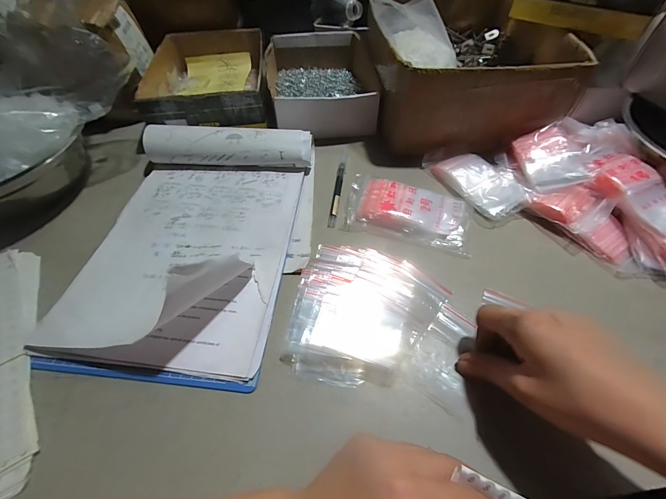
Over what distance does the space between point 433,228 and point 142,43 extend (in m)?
0.549

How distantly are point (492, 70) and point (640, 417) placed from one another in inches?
14.44

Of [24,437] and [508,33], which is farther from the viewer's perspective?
[508,33]

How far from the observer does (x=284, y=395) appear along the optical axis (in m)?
0.261

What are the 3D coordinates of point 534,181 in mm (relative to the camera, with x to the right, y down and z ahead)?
(255, -87, 382)

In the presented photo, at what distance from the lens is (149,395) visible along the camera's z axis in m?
0.262

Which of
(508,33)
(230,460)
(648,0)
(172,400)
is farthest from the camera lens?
(508,33)

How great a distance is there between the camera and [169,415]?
10.03 inches

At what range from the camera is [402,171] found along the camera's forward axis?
43.9 centimetres

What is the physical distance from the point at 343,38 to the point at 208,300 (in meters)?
0.562

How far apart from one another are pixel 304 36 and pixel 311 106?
254 millimetres

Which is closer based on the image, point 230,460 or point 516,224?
point 230,460

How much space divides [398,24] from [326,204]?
0.357 m

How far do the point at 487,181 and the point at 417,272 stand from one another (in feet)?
0.545

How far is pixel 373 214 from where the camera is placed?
362 millimetres

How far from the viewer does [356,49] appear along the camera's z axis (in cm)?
58.4

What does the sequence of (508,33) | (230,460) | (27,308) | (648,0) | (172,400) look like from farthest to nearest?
(508,33) → (648,0) → (27,308) → (172,400) → (230,460)

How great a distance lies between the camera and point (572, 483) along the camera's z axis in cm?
22.0

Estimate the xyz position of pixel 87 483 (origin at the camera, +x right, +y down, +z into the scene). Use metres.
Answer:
(-0.184, 0.176, 0.227)

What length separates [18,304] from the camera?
1.038 ft

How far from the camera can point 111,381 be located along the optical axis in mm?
267

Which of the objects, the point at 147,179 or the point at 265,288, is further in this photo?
the point at 147,179

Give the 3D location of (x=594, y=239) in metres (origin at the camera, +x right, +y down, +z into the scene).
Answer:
(0.296, -0.011, 0.342)
